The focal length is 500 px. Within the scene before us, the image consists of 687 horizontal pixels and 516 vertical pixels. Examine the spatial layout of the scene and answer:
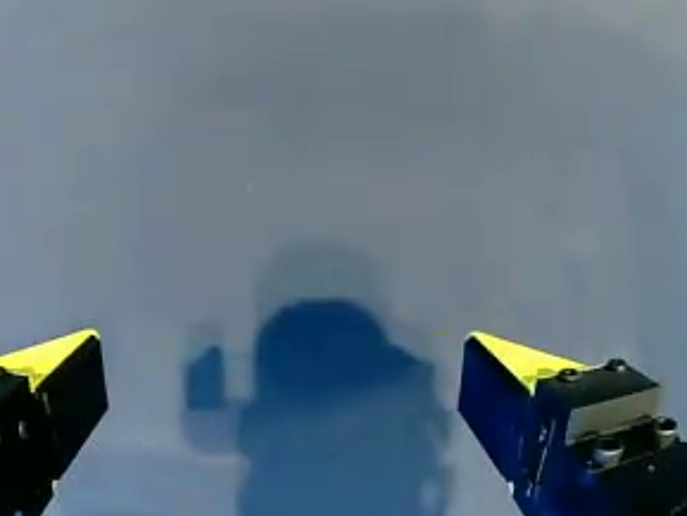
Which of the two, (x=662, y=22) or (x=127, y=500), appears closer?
(x=127, y=500)

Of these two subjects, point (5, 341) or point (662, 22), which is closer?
point (5, 341)

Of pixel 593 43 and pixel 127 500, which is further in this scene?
pixel 593 43

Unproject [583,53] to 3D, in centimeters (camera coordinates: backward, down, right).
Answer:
(-26.7, -11.8, 15.4)

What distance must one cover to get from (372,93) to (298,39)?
5.3cm

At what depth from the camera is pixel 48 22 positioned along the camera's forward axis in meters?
0.256

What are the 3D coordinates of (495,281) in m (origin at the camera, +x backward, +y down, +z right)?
(-0.259, 0.015, 0.081)

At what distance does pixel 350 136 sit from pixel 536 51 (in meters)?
0.127

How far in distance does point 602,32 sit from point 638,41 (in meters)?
0.030

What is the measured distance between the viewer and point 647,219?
0.866 ft

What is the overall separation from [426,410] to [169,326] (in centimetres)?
14.1

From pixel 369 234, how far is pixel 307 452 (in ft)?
0.394

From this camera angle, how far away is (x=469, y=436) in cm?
25.5

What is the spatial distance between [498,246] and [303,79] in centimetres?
14.0

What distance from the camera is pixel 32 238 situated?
0.251m

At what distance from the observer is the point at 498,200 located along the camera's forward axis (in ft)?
0.857

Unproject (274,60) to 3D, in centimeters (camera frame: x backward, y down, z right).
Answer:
(-26.0, -10.9, -3.7)

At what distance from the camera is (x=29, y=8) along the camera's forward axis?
0.256m

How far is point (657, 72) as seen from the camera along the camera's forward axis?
269 mm

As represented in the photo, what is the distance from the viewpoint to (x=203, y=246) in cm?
25.4

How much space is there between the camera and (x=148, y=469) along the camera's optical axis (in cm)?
24.8
